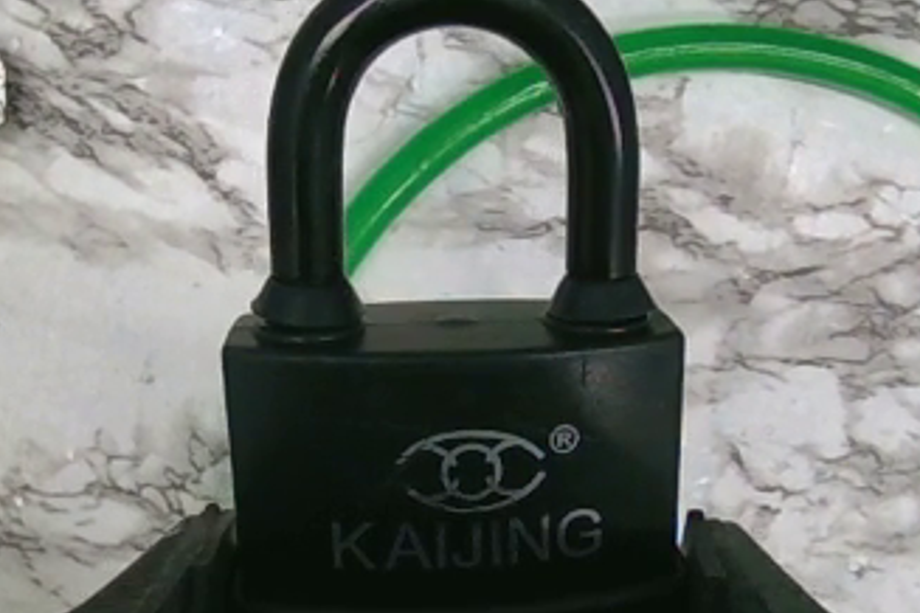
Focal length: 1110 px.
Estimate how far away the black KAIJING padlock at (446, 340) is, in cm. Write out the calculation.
Actual span ≈ 5.1 cm
Edges: (229, 340), (682, 340)
Span in the image = 682 - 229 = 453 px
Distance from the camera = focal length * actual span / span in the image = 1110 * 5.1 / 453 = 12.5 cm
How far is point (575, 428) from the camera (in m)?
0.125
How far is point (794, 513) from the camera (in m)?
0.348
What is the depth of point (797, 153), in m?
0.322
